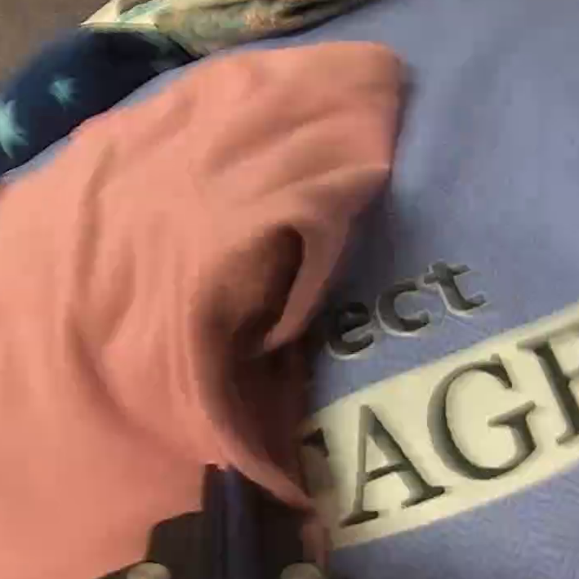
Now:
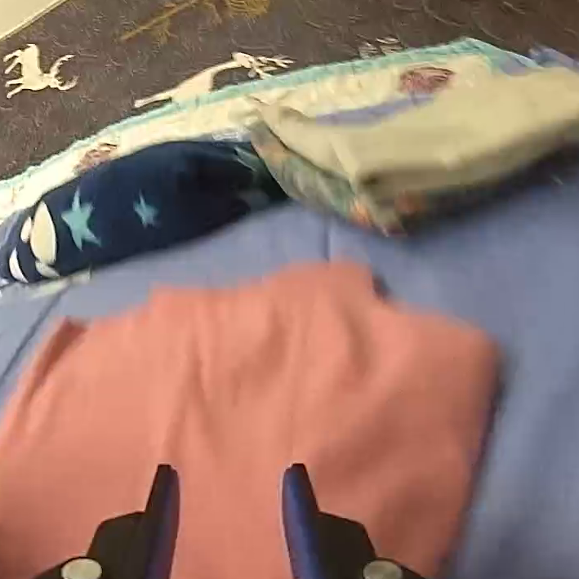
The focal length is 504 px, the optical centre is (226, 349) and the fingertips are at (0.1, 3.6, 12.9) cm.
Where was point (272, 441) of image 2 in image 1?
[177, 176]
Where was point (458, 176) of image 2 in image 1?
out of view
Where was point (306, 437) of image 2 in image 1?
[211, 150]
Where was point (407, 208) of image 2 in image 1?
out of view
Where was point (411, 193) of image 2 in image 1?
out of view
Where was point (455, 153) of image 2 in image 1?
out of view
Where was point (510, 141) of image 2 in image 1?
out of view
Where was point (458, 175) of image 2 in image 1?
out of view
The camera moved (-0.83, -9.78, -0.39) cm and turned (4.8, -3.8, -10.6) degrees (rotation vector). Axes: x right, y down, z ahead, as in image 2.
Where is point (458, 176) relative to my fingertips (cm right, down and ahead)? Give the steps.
Same point in image 1: out of view, so can't triangulate
Estimated depth ≈ 25.6 cm
Right of the camera ≈ 13.4 cm
Down from the camera ≈ -9.9 cm
Offset = (right, down, depth) − fingertips = (13.4, -9.9, 25.6) − (0.1, 3.6, 12.9) = (13.3, -13.5, 12.7) cm
Would the fingertips close on that exact spot? no
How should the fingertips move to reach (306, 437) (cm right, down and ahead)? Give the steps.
Same point in image 1: (211, 150)
Lens distortion: small
With the camera's turn undone = (211, 150) rotated by (-4.8, 3.8, 10.6) degrees = (276, 200)
Parallax in y = 200 − 437 = -237 px
Pixels from centre = 200 − 349 = -149 px
Depth = (focal length × move down − pixels from centre × move ahead) ÷ parallax = (504 × (-9.78) − (-149) × (-0.39)) ÷ (-237) = (-4929.12 − 58.11) ÷ (-237) = -4987.23 ÷ (-237) = 21.0 cm
Right of the camera = (x − centre x) × depth ÷ focal length = (306 − 226) × 21.0 ÷ 504 = 3.3 cm
Down from the camera = (y − centre y) × depth ÷ focal length = (437 − 349) × 21.0 ÷ 504 = 3.7 cm
Offset = (right, down, depth) − fingertips = (3.3, 3.7, 21.0) − (0.1, 3.6, 12.9) = (3.2, 0.1, 8.1) cm
Would the fingertips close on that exact spot? no
